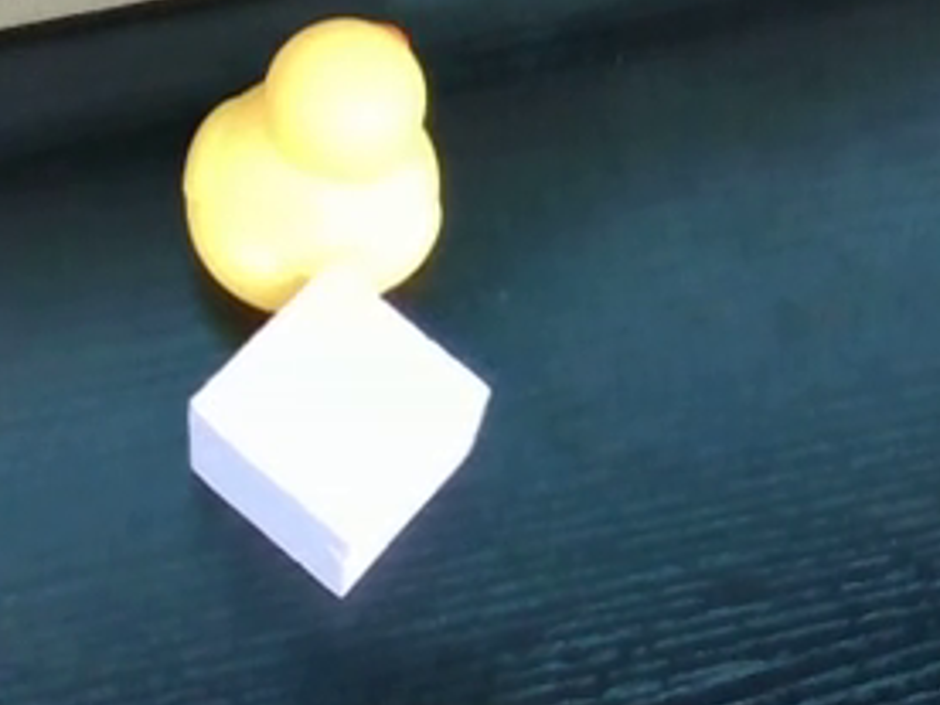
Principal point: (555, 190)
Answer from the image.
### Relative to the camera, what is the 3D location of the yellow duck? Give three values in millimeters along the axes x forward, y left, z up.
[369, 43, 5]

